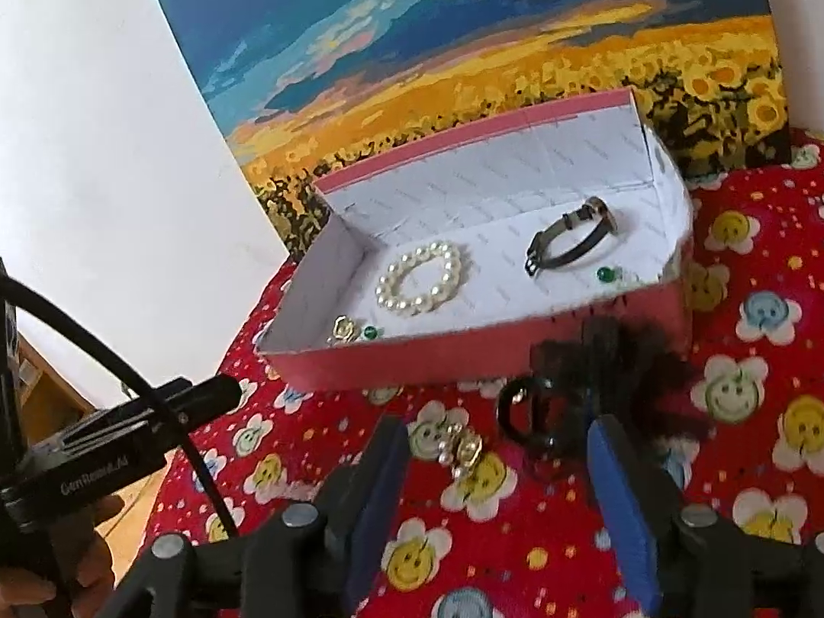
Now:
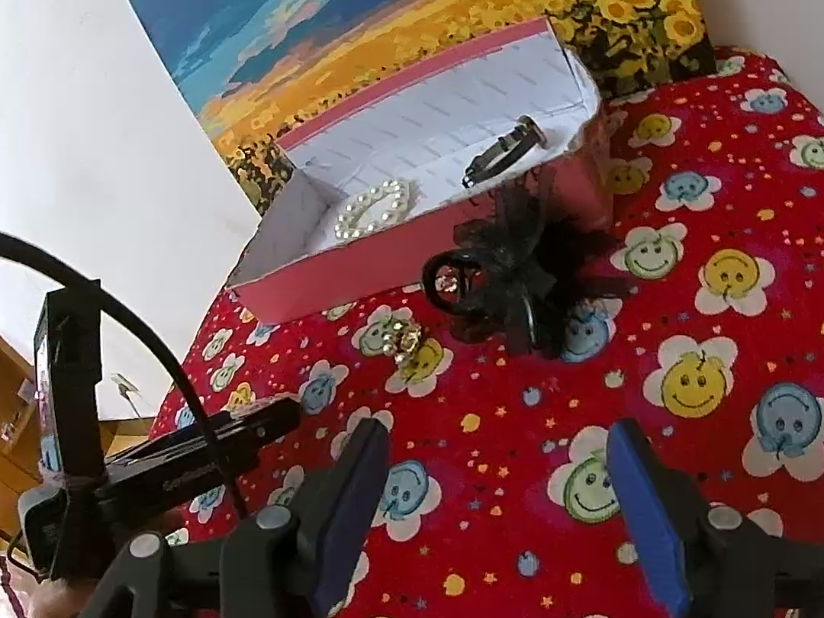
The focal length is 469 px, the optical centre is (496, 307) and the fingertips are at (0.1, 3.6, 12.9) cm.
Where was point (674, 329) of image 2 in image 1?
[750, 482]
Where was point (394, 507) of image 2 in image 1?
out of view
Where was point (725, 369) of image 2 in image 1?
[795, 531]
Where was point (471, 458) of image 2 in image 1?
[538, 596]
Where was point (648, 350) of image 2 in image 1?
[723, 503]
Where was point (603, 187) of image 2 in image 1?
[686, 308]
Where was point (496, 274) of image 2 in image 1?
[579, 414]
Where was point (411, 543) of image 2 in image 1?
out of view
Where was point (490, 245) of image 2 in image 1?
[574, 383]
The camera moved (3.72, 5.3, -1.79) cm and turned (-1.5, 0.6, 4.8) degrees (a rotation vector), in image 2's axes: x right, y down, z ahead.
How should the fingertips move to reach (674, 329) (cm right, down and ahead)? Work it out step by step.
In image 1: (750, 482)
Lens distortion: too large to triangulate
Estimated depth ≈ 19.3 cm
Right of the camera ≈ 7.8 cm
Down from the camera ≈ 1.0 cm
From the fingertips = (right, down, depth) - fingertips = (7.8, 1.0, 19.3) - (0.1, 3.6, 12.9) = (7.7, -2.6, 6.4) cm
Is that point where the fingertips would close? no
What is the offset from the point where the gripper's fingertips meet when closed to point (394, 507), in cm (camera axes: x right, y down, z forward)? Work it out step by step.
In image 1: out of view, so can't triangulate
Estimated depth ≈ 19.3 cm
Right of the camera ≈ -4.6 cm
Down from the camera ≈ 9.0 cm
From the fingertips = (right, down, depth) - fingertips = (-4.6, 9.0, 19.3) - (0.1, 3.6, 12.9) = (-4.7, 5.4, 6.4) cm
Is that point where the fingertips would close? no
